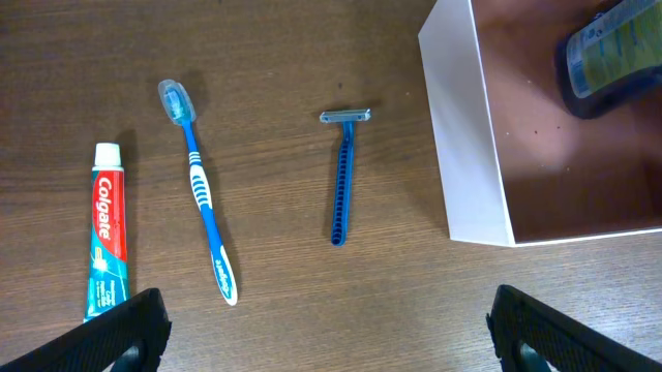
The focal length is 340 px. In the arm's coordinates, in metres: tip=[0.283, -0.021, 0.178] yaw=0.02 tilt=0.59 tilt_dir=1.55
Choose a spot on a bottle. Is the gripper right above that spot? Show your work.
Bottle: pixel (607, 58)
Spot straight below the gripper: (323, 257)
Error right in the picture ≈ 0.217 m
Error up in the picture ≈ 0.157 m
Picture right, in the arm's axes = (cos(yaw), sin(yaw)) = (cos(0.02), sin(0.02)) = (1.000, 0.020)
Picture up, in the arm's axes = (-sin(yaw), cos(yaw)) = (-0.020, 1.000)
Move = error right × picture right + error up × picture up = 0.217 × (1.000, 0.020) + 0.157 × (-0.020, 1.000) = (0.214, 0.161) m
Goal = tip + move = (0.283, -0.021) + (0.214, 0.161) = (0.497, 0.140) m
Distance to move = √(0.214² + 0.161²) = 0.268 m
Lined up (within 0.02 m)? 0.268 ≥ 0.02, so no
